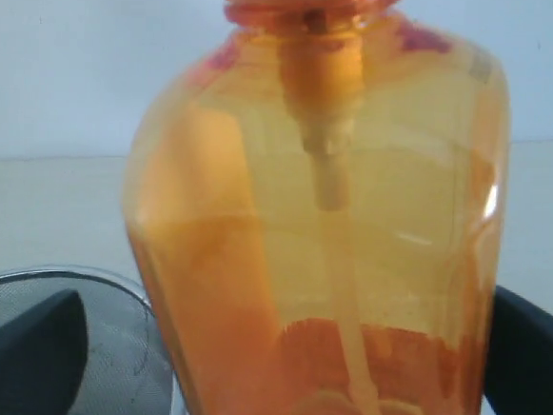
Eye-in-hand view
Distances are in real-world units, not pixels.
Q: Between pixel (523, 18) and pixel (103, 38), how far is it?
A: 0.446 metres
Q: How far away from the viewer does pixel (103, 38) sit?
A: 0.547 metres
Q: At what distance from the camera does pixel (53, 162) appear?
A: 0.654 metres
